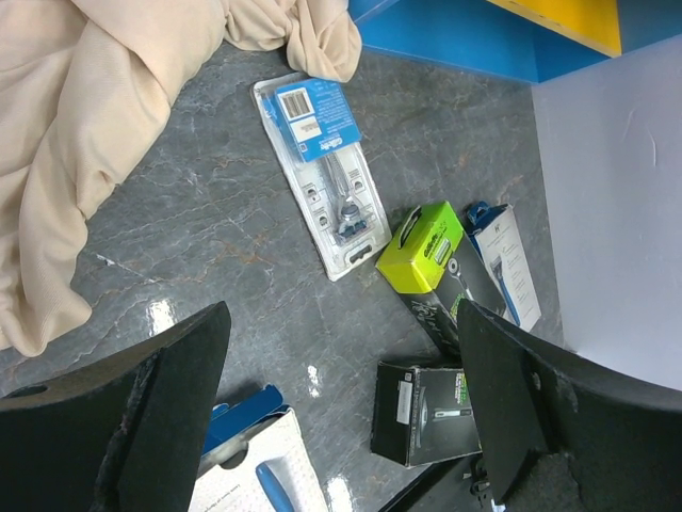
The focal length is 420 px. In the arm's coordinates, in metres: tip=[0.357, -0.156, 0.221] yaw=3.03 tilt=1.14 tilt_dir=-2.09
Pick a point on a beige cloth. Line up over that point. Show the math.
Beige cloth: at (96, 72)
Going straight down, the gripper lands at: (159, 307)
Gap right in the image ≈ -0.057 m
Gap up in the image ≈ 0.144 m
Image right, in the arm's axes = (cos(yaw), sin(yaw)) = (cos(3.03), sin(3.03)) = (-0.994, 0.111)
Image up, in the arm's axes = (-sin(yaw), cos(yaw)) = (-0.111, -0.994)
Move = gap right * image right + gap up * image up = -0.057 * (-0.994, 0.111) + 0.144 * (-0.111, -0.994) = (0.041, -0.149) m
Target = tip + move = (0.357, -0.156) + (0.041, -0.149) = (0.398, -0.305) m
Distance to move = sqrt(0.041^2 + (-0.149)^2) = 0.155 m
Lined up before moving (within 0.02 m)? 0.155 >= 0.02, so no
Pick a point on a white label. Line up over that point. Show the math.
White label: at (406, 386)
Going straight down, the gripper lands at: (159, 307)
Gap right in the image ≈ 0.231 m
Gap up in the image ≈ -0.081 m
Image right, in the arm's axes = (cos(yaw), sin(yaw)) = (cos(3.03), sin(3.03)) = (-0.994, 0.111)
Image up, in the arm's axes = (-sin(yaw), cos(yaw)) = (-0.111, -0.994)
Move = gap right * image right + gap up * image up = 0.231 * (-0.994, 0.111) + (-0.081) * (-0.111, -0.994) = (-0.221, 0.106) m
Target = tip + move = (0.357, -0.156) + (-0.221, 0.106) = (0.136, -0.050) m
Distance to move = sqrt((-0.221)^2 + 0.106^2) = 0.245 m
Lined up before moving (within 0.02 m)? 0.245 >= 0.02, so no
